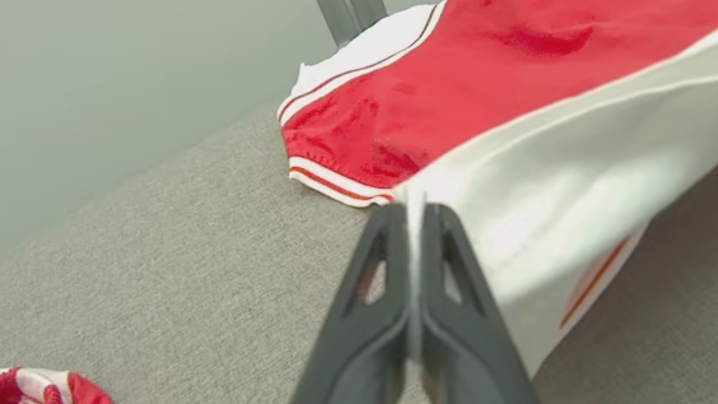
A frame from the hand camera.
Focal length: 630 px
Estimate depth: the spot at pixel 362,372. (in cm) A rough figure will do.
Approximately 7 cm.
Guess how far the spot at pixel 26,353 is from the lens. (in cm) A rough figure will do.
Approximately 35 cm.
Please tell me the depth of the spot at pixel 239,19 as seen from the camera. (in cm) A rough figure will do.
Approximately 72 cm.
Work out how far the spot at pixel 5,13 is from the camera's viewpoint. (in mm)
Approximately 631 mm.
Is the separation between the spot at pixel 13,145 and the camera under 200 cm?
Yes.
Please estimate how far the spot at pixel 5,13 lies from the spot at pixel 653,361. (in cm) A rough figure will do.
Approximately 67 cm.
